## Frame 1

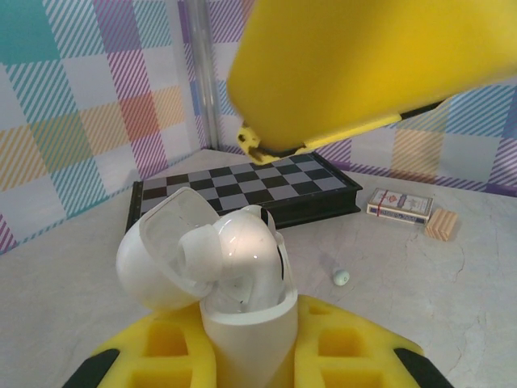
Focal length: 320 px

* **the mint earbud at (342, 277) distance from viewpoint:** 36.7 centimetres
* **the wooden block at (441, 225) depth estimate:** 44.5 centimetres
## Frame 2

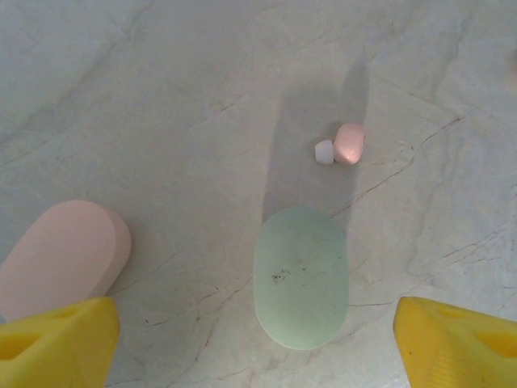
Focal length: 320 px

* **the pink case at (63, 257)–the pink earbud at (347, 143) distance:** 14.0 centimetres
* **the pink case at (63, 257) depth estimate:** 13.5 centimetres
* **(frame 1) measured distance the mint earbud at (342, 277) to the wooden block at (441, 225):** 18.8 centimetres
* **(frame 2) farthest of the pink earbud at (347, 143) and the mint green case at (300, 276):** the pink earbud
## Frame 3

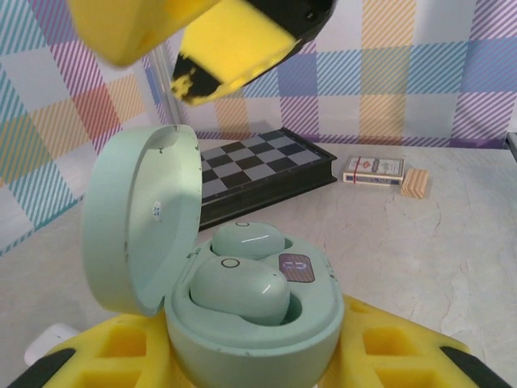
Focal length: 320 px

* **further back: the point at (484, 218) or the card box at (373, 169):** the card box at (373, 169)
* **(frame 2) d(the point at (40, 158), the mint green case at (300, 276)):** 14.9 centimetres
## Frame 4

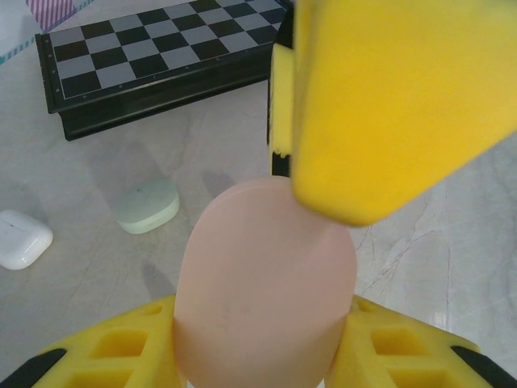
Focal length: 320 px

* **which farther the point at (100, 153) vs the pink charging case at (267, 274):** the point at (100, 153)
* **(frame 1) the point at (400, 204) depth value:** 48.9 centimetres
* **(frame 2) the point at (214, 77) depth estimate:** 17.7 centimetres
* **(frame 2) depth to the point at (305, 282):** 13.1 centimetres
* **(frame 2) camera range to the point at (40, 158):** 16.9 centimetres
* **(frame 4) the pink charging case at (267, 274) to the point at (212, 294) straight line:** 1.3 centimetres
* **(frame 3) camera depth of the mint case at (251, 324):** 5.7 centimetres
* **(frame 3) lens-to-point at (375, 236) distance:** 39.7 centimetres
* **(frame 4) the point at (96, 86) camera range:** 35.6 centimetres
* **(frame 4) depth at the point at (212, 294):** 7.2 centimetres
